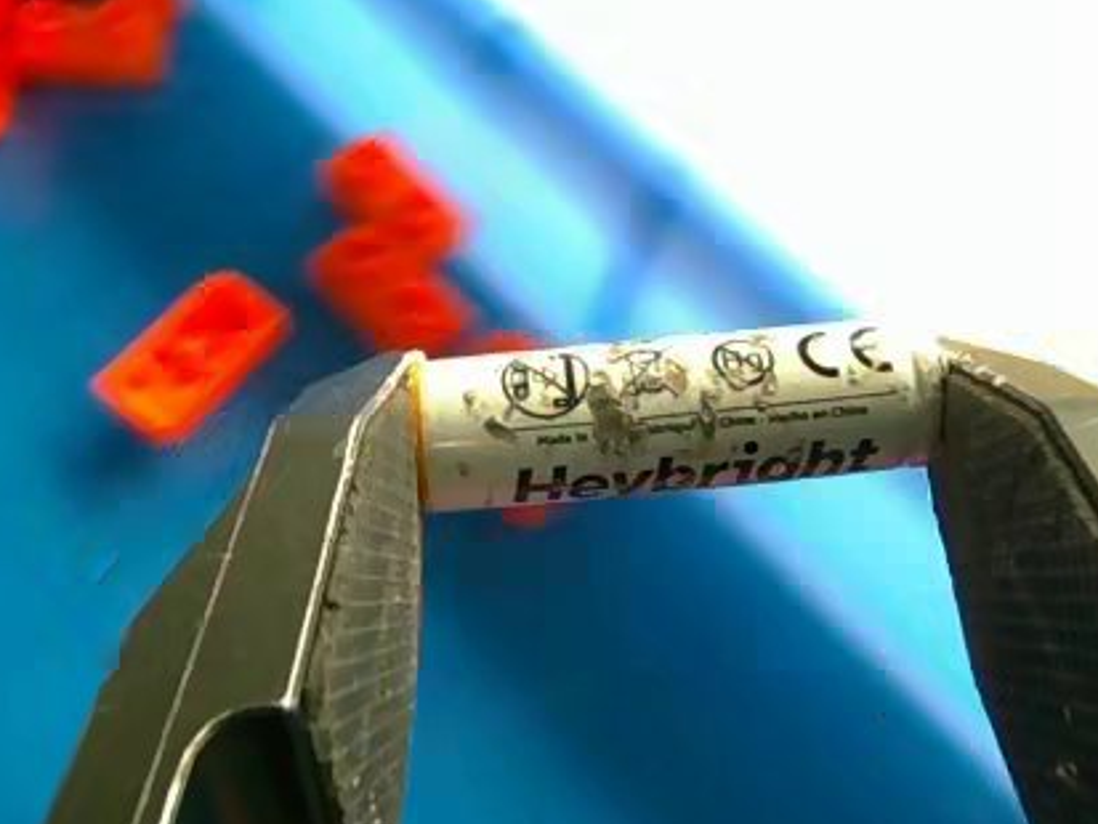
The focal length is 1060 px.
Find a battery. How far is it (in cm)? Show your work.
Pixel: (785, 405)
Edge pixels: (420, 439), (936, 392)
Size in pixels = √((936 - 420)² + (439 - 392)²) = 518 px
True size ≈ 4.7 cm
Depth = focal length · true size / size in pixels = 1060 · 4.7 / 518 = 9.6 cm
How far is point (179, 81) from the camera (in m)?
0.216
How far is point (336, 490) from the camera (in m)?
0.072
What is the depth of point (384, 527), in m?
0.080
